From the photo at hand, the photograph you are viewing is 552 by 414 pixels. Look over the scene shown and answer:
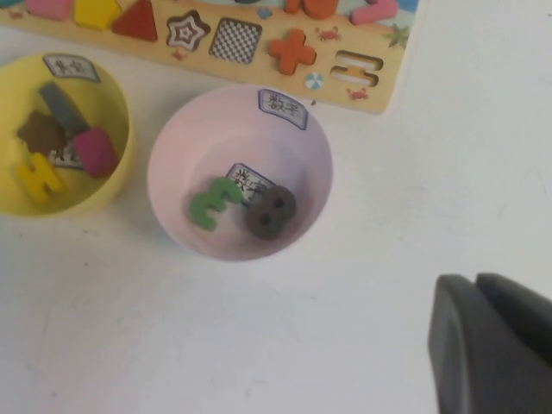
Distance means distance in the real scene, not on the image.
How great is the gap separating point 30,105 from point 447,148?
0.975ft

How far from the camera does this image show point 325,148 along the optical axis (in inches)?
13.12

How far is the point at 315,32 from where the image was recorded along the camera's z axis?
0.388 meters

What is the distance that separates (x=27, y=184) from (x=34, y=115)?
0.051 metres

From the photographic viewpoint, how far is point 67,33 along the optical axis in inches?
16.19

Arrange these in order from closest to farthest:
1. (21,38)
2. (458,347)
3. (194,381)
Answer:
(458,347) → (194,381) → (21,38)

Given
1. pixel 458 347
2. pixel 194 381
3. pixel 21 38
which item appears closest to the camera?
pixel 458 347

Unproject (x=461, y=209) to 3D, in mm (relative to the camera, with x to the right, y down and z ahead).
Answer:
(131, -2, 355)

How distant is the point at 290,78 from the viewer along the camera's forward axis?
384 millimetres

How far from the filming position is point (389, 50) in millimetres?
380

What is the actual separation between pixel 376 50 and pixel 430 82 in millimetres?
45

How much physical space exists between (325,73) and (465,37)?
0.104 meters

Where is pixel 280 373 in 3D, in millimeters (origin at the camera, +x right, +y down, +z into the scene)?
(8, 106, 345)

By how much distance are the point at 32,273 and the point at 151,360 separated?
107 mm

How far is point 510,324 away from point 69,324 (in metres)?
0.333

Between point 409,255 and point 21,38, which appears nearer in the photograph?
point 409,255

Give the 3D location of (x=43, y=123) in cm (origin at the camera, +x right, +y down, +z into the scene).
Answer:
(-16.3, -6.4, 38.0)

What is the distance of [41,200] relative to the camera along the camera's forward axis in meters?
0.373

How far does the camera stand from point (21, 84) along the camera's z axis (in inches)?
14.43

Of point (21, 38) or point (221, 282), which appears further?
point (21, 38)

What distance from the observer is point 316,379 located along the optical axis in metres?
0.342

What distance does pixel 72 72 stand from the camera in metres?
0.367

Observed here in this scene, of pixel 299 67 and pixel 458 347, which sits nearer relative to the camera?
pixel 458 347
